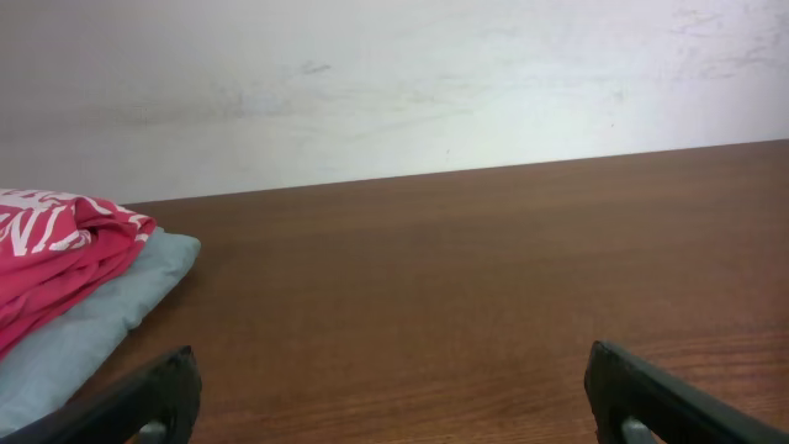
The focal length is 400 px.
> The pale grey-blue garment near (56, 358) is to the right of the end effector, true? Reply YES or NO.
NO
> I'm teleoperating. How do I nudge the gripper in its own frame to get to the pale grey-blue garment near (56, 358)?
left: 245 mm, then down: 141 mm, then forward: 142 mm
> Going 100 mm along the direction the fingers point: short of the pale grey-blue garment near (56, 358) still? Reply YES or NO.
YES
